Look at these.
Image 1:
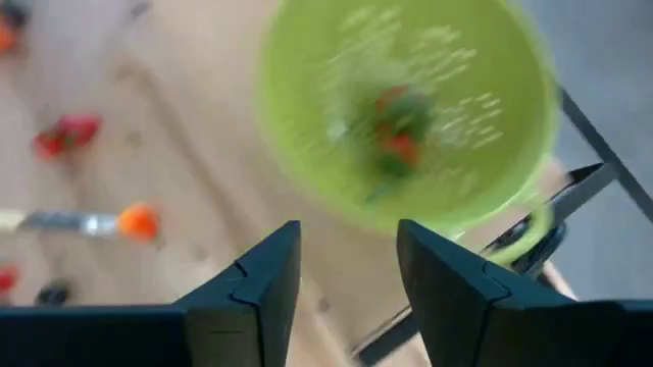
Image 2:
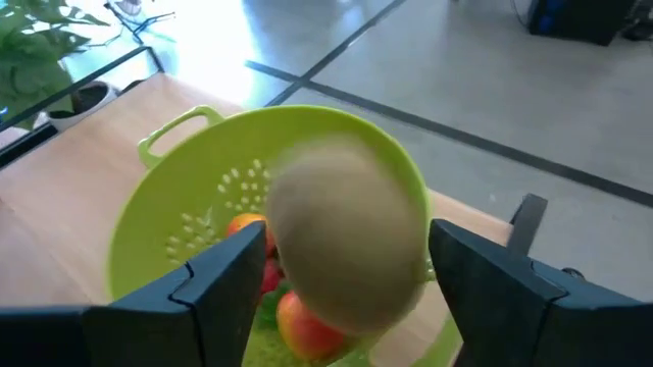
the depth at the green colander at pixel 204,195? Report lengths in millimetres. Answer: 206 millimetres
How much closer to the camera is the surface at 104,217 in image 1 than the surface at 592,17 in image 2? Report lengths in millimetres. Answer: 1545 millimetres
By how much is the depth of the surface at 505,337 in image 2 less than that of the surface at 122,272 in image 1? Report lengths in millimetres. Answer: 254 millimetres
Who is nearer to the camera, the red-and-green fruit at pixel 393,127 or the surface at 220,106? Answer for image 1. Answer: the red-and-green fruit at pixel 393,127
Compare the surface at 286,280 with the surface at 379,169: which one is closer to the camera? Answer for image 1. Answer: the surface at 286,280
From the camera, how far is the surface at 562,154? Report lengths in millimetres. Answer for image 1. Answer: 1390 millimetres
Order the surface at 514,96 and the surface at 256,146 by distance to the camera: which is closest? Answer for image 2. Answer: the surface at 256,146
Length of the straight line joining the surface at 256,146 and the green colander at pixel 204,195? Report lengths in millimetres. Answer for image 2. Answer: 45 millimetres
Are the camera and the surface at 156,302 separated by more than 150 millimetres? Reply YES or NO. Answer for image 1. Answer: YES
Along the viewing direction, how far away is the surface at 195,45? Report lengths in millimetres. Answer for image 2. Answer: 2610 millimetres
